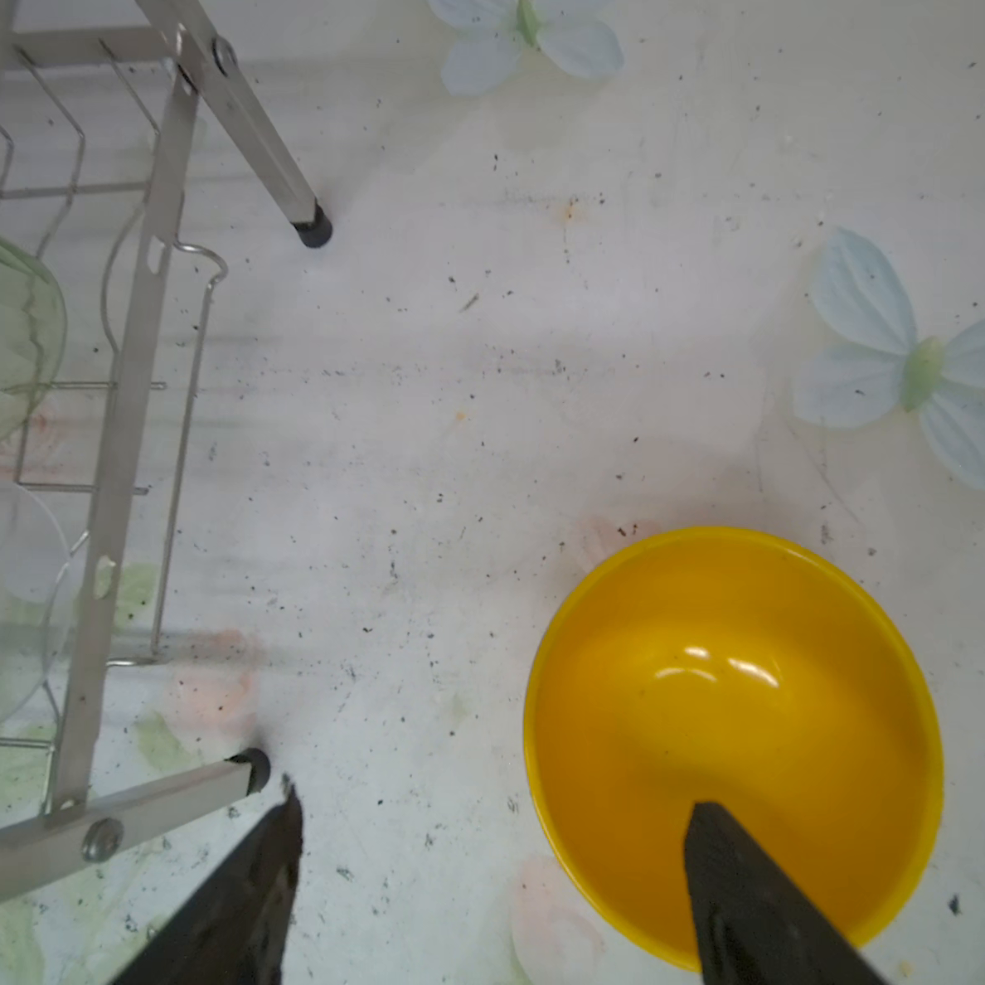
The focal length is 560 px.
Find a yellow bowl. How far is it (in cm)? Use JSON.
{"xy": [730, 696], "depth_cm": 20.5}
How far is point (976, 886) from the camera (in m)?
0.191
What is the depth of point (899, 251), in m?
0.235
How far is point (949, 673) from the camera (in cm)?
20.4
